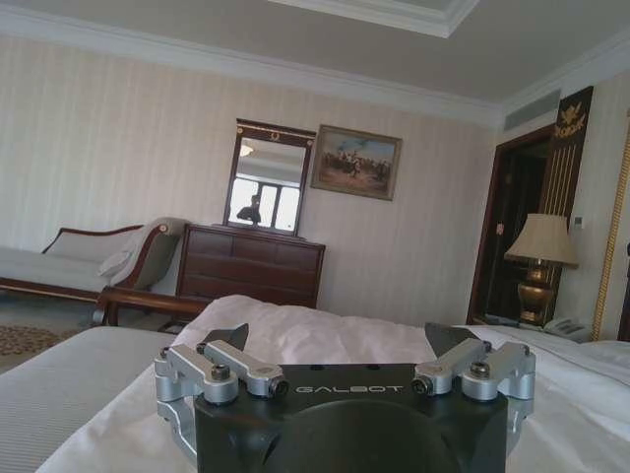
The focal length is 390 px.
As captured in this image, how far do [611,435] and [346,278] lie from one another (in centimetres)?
287.1

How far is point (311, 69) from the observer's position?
11.921ft

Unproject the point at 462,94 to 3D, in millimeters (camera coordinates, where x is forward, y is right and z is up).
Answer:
(3700, 1392, 1418)

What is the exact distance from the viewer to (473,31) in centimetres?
266.1

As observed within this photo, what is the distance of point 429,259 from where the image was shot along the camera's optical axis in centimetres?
383.1

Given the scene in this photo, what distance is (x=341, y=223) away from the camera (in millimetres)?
3742

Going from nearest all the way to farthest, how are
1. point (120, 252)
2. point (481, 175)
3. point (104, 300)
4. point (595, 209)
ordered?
1. point (104, 300)
2. point (595, 209)
3. point (120, 252)
4. point (481, 175)

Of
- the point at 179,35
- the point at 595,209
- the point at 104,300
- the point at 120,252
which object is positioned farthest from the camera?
the point at 179,35

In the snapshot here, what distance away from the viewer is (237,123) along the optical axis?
3.520m

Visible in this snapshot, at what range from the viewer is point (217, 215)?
11.910ft

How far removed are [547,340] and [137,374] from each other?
60.24 inches

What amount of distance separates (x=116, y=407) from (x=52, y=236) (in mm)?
3577

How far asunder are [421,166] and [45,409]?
3.513 meters

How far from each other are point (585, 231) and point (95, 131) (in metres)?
3.998

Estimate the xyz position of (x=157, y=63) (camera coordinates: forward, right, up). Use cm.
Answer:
(353.0, -145.6, 163.6)

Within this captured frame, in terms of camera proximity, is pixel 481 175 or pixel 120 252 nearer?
pixel 120 252

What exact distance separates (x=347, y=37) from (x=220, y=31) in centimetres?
106.5

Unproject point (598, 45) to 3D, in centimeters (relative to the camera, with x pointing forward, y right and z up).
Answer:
(259.5, 189.3, 132.2)

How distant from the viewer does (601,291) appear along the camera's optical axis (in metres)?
2.296

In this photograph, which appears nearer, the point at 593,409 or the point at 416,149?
the point at 593,409

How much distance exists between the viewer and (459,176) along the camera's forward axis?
12.565ft

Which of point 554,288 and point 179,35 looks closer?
point 554,288

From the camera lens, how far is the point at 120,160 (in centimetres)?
353.2
